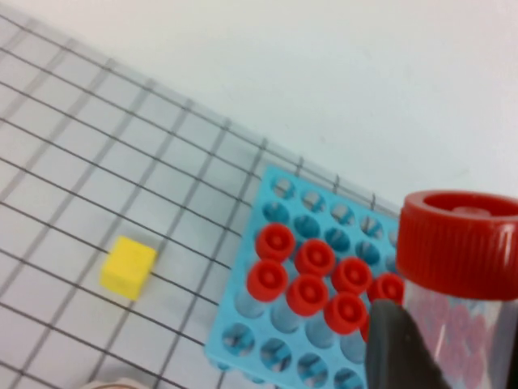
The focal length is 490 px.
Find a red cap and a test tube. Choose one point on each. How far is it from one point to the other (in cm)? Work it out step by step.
Red cap: at (306, 293), depth ≈ 37.6 cm
Test tube: at (267, 279), depth ≈ 37.1 cm
Difference across the image ≈ 3.2 cm
Depth difference = 37.6 − 37.1 = 0.5 cm
Straight-line distance = √(difference across the image² + depth difference²) = √(3.2² + 0.5²) = 3.2 cm
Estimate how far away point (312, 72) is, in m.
0.49
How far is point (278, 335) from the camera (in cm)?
39.7
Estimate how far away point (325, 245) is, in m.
0.41
